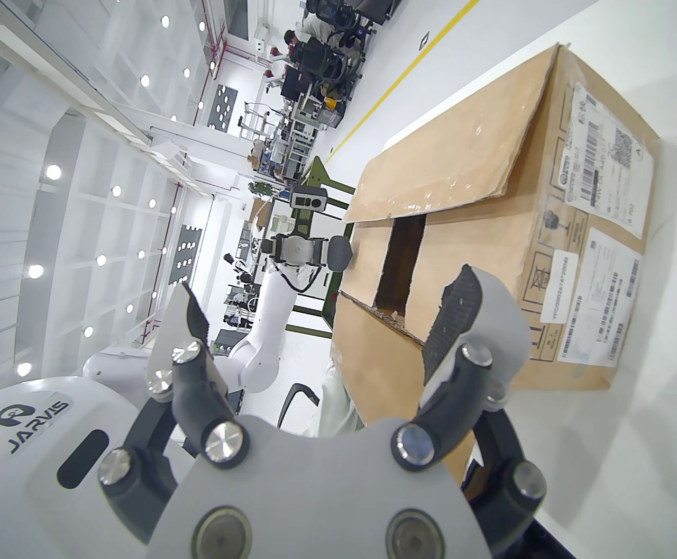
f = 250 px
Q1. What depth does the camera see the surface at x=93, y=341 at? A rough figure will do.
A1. Estimated at 5.1 m.

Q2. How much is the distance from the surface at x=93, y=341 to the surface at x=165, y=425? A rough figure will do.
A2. Roughly 7.2 m.

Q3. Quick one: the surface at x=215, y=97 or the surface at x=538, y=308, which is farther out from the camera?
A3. I'd go with the surface at x=215, y=97.

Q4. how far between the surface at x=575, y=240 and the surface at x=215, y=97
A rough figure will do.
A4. ~7.7 m

